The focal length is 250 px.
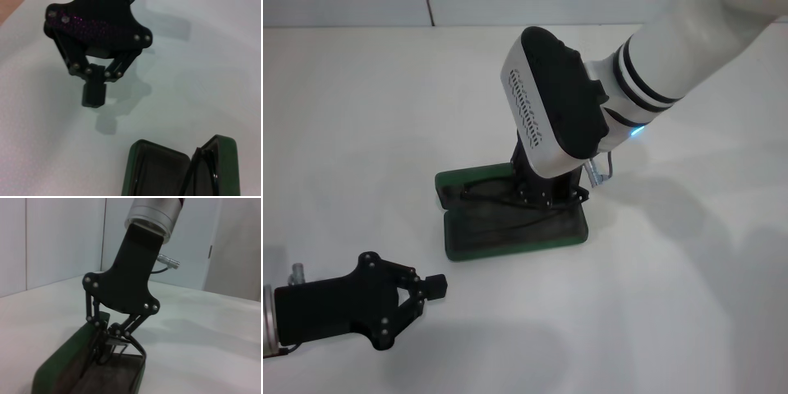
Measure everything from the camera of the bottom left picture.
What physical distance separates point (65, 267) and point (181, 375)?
527mm

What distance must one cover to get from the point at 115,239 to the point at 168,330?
1.743 feet

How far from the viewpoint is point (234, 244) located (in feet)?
5.998

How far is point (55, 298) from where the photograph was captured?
60.7 cm

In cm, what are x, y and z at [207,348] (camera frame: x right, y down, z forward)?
(14.1, 9.0, 44.2)

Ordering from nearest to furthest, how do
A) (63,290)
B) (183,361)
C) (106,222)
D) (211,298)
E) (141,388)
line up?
1. (141,388)
2. (183,361)
3. (63,290)
4. (211,298)
5. (106,222)

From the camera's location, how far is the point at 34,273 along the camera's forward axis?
2.099 ft

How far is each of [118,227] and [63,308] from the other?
0.480 meters

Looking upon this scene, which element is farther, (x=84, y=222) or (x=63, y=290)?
(x=84, y=222)

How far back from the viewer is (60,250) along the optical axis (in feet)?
2.363

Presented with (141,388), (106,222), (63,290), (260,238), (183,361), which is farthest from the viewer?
(260,238)

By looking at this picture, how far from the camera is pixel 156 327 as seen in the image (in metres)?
0.508

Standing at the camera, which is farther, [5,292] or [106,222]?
[106,222]

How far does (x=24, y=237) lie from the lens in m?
0.585

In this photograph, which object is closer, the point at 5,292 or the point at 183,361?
the point at 183,361

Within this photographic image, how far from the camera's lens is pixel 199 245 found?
0.832 m

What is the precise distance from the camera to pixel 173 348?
42.6 cm

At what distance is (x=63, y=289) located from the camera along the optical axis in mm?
680

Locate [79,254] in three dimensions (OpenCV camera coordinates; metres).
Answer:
(-0.158, -0.142, 0.818)

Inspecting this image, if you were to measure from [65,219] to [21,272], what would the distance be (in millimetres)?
214

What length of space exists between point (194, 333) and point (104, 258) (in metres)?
0.564

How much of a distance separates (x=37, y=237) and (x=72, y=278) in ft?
0.666

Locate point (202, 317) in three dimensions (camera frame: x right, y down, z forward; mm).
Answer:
(178, 48, 596)
